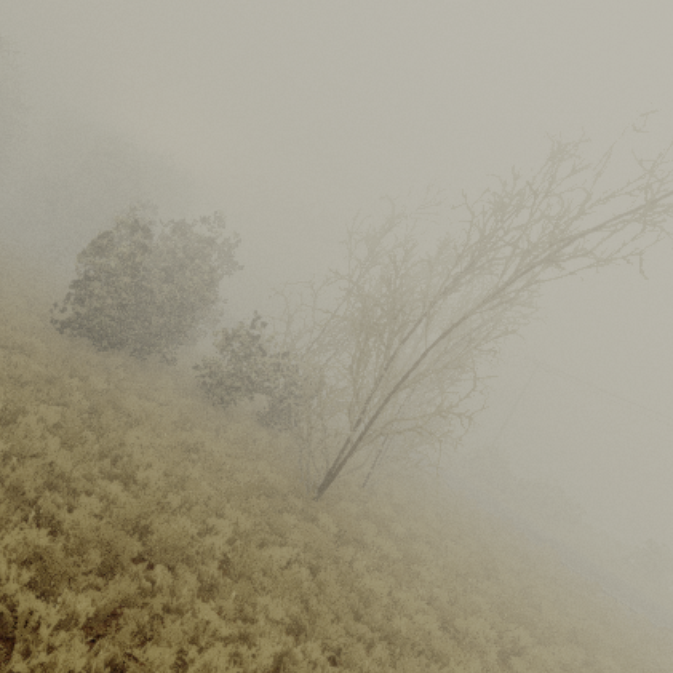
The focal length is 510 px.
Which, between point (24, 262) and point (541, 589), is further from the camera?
point (24, 262)

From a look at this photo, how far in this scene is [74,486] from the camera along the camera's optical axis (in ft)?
25.5

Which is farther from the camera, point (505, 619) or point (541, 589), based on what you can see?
point (541, 589)

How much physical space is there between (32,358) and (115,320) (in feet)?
18.7

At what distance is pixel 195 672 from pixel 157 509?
3.75m

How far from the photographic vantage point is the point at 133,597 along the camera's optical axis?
20.1 feet

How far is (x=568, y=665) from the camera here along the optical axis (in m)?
11.5

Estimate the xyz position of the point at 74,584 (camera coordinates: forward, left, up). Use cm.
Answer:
(539, 296, -279)

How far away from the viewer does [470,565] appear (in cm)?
1418

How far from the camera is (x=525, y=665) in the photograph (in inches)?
390

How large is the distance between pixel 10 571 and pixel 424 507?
60.3ft

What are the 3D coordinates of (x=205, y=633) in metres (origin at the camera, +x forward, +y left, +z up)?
(5.94, 1.61, -3.61)

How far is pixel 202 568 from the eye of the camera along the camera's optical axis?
26.2ft

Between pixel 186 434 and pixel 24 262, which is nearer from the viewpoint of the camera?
pixel 186 434

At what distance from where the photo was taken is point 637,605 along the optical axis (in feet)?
77.5

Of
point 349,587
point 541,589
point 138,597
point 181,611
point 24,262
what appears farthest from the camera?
point 24,262

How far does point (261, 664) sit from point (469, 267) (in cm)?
1162

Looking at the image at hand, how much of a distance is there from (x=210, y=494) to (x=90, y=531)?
4379mm

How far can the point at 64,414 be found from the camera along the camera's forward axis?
34.4 feet

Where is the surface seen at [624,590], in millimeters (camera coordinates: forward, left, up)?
(25478, -13627, -12259)

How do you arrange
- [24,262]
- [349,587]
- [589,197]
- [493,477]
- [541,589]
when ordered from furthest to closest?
[493,477]
[24,262]
[541,589]
[589,197]
[349,587]

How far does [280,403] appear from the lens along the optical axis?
2028cm
